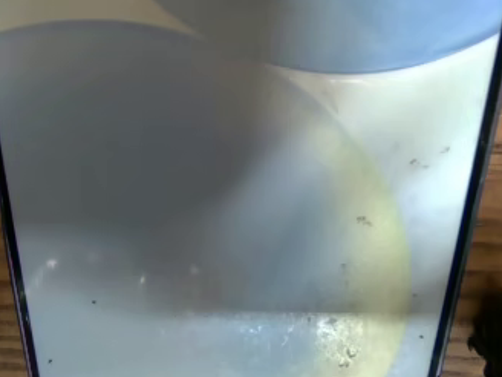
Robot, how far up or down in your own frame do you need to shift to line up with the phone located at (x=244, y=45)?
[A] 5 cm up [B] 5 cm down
[A] 5 cm up
